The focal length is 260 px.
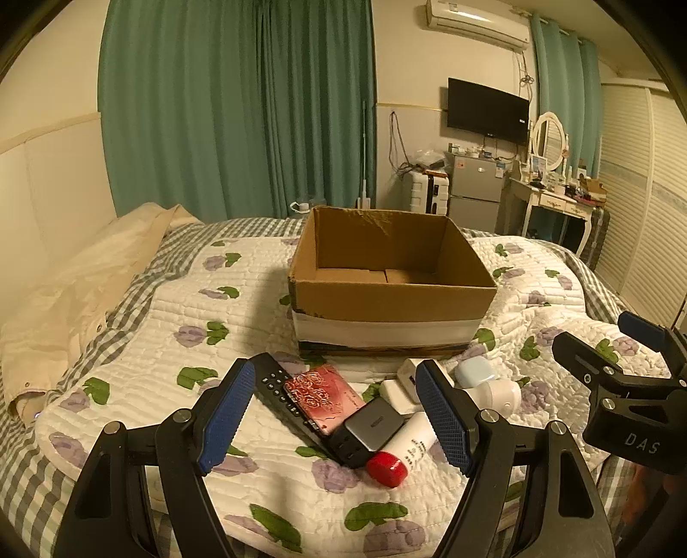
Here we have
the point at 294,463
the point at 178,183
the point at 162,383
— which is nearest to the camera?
the point at 294,463

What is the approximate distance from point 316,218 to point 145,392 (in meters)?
0.32

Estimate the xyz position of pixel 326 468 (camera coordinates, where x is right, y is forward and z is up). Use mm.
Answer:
(-6, 196, -154)

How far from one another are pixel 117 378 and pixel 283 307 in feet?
0.79

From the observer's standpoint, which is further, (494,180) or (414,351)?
(494,180)

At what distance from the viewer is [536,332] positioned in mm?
287

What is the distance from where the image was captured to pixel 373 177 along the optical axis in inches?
78.58

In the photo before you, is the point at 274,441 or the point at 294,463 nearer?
the point at 294,463

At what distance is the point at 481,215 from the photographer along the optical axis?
162.3cm

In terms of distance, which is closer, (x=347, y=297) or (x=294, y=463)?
(x=294, y=463)

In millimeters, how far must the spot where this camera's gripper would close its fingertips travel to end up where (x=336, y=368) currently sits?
175

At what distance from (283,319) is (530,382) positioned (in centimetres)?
32.4

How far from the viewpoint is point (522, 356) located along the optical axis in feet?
0.89

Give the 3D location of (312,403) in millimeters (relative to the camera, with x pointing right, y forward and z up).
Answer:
(-21, 241, -106)

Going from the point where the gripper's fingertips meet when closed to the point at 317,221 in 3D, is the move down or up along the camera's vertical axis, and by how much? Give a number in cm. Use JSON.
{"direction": "up", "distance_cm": 14.3}

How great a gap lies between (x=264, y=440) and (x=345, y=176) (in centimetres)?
218.1

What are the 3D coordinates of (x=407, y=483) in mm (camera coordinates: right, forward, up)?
(63, 178, -163)

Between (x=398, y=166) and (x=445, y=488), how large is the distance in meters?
2.13

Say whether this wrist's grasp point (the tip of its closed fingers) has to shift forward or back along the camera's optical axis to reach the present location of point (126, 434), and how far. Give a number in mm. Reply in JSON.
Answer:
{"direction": "back", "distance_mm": 73}

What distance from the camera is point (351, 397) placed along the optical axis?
0.872ft

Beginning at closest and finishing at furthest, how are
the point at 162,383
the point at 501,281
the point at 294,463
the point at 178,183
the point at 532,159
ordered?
the point at 294,463 → the point at 162,383 → the point at 501,281 → the point at 178,183 → the point at 532,159

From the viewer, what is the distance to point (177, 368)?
0.798 feet

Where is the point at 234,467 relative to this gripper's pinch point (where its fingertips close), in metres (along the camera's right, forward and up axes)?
(-0.071, 0.019, -0.089)

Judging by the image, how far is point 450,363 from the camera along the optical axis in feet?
0.98

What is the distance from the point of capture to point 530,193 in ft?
4.50

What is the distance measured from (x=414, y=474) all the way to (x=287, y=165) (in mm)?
2298

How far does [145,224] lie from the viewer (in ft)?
1.78
